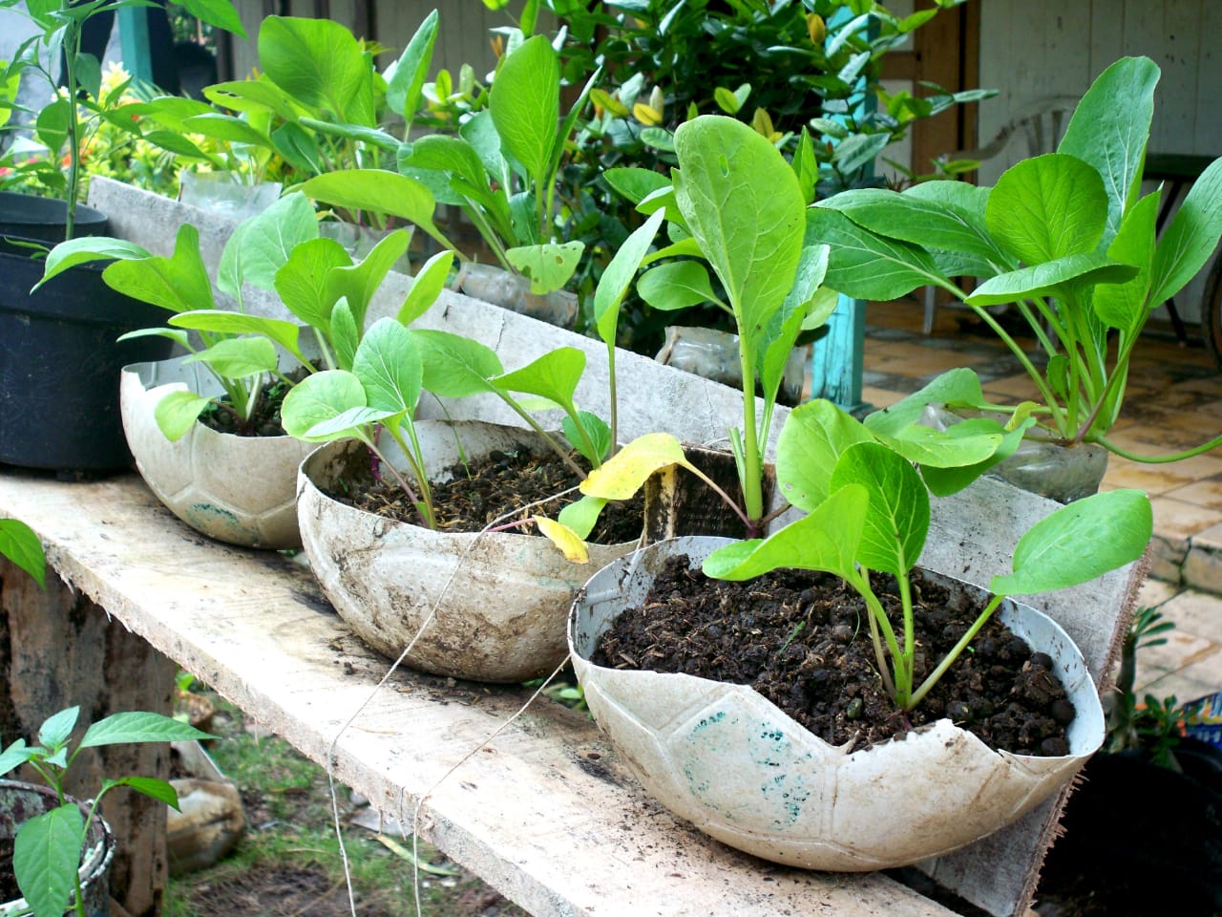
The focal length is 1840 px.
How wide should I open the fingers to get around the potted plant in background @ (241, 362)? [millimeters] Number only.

217

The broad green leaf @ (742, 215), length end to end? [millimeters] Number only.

106

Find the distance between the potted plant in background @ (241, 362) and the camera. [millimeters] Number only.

1124

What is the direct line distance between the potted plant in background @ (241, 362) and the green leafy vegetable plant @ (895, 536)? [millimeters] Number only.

480

